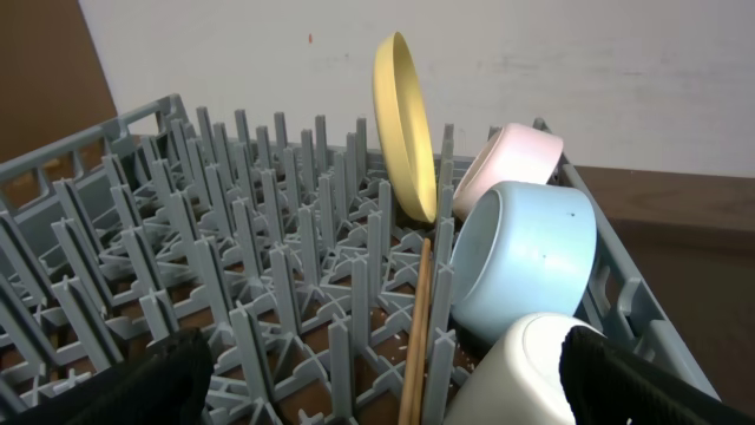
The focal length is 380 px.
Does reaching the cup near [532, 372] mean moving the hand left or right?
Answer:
Right, I think.
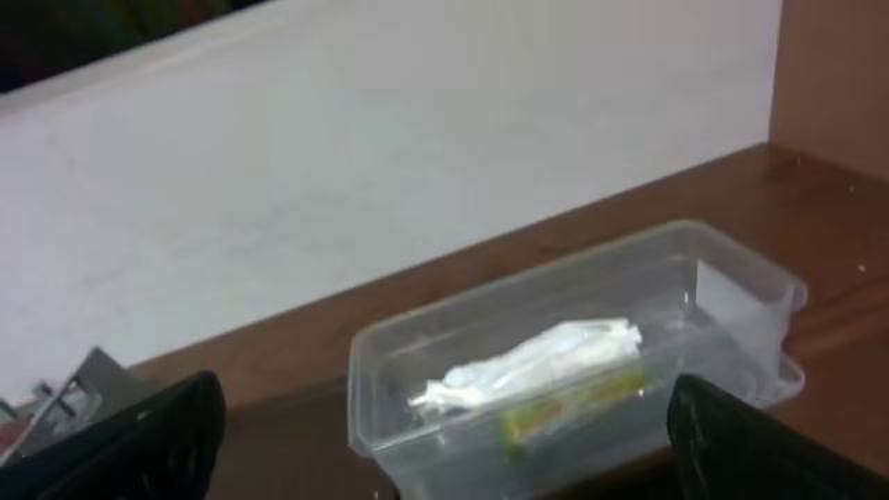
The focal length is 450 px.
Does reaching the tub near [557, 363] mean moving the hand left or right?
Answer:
Right, I think.
